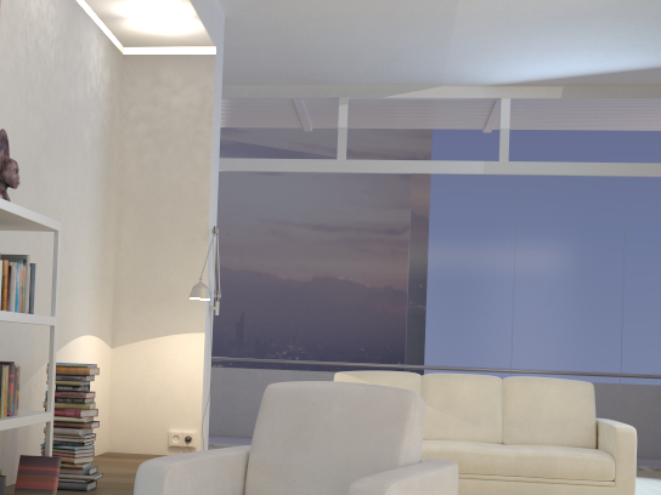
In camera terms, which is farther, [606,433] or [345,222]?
[345,222]

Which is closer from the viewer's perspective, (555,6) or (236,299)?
(555,6)

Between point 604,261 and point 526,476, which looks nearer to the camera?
point 526,476

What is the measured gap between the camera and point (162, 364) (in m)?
7.94

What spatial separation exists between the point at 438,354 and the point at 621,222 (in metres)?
2.10

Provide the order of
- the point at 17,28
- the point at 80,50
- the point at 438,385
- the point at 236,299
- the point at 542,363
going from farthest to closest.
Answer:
the point at 236,299, the point at 542,363, the point at 438,385, the point at 80,50, the point at 17,28

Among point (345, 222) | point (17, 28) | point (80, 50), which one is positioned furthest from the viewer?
point (345, 222)

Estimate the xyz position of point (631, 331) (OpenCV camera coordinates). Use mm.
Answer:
(2793, 799, 10350)

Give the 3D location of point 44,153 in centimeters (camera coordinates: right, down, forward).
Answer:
(-170, -56, 633)

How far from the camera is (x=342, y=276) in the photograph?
16790 mm

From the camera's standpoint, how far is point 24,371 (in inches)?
237

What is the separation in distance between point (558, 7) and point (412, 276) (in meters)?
3.14

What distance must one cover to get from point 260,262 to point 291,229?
0.74 meters

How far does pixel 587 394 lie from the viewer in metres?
7.84

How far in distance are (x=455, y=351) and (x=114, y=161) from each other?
4.05 meters

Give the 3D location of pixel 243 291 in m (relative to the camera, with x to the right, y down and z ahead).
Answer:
(-1.27, 0.65, 15.69)

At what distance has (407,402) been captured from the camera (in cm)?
398

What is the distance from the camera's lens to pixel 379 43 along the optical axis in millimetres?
9227

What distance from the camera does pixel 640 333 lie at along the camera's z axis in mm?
10342

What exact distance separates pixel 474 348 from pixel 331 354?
635cm

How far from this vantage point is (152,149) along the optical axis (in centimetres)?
811

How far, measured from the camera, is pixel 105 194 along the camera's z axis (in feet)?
25.3

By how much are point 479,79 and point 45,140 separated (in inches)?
202
